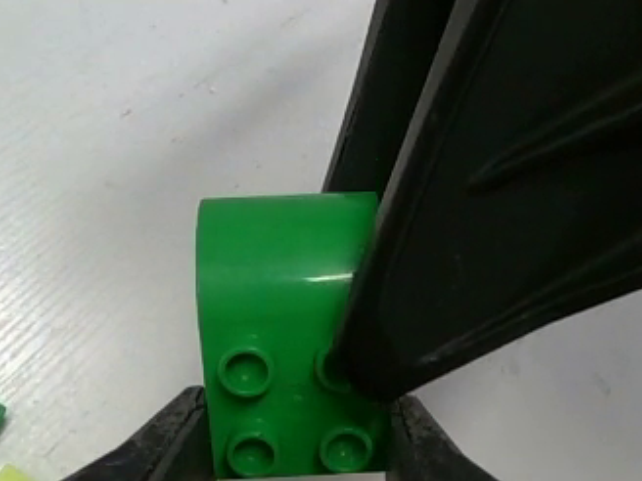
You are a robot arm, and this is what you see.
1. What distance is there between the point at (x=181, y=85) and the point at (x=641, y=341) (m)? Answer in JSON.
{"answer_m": 0.262}
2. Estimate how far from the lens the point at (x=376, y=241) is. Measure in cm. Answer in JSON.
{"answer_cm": 11.1}
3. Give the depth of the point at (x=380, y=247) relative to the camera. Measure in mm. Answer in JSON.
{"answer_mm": 110}
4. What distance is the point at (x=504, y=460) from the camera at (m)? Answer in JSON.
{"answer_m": 0.334}
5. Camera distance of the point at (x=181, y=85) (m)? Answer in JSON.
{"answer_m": 0.334}
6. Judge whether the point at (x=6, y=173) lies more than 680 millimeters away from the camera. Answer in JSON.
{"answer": false}
